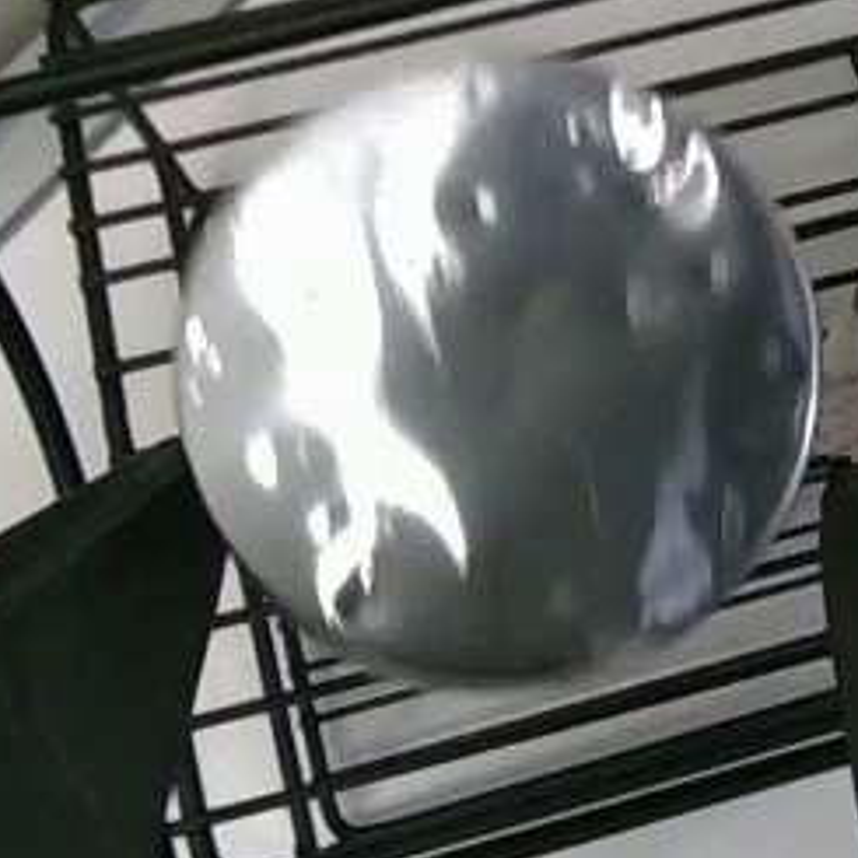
Edge to edge, how wide is the grey cap in mm? Just the number. 59
What distance is the grey cap from the camera at in mm? Just the number. 124
